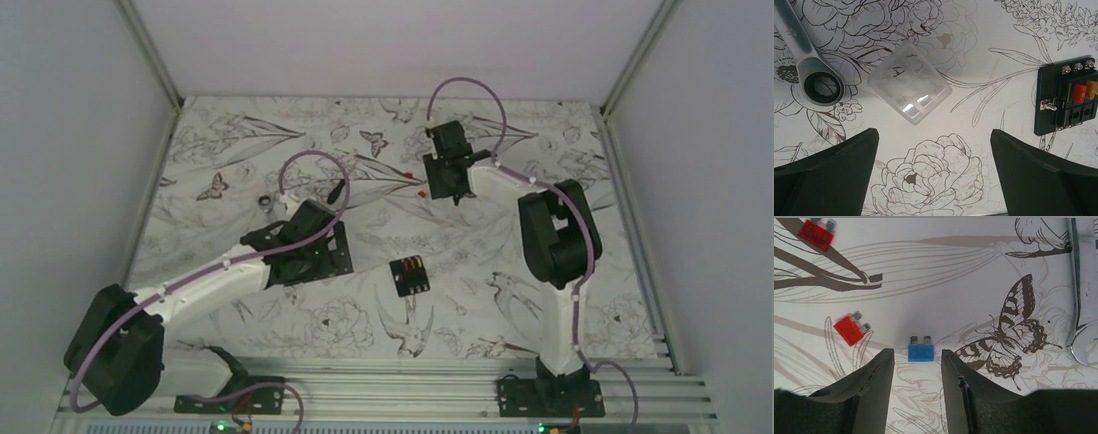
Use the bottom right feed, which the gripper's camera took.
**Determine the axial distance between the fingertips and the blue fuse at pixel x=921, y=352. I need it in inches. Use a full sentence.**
Only counting the approach direction, the blue fuse at pixel x=921, y=352 is forward of the fingertip plane by 0.3 in.

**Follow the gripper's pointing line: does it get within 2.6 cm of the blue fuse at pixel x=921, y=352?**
Yes

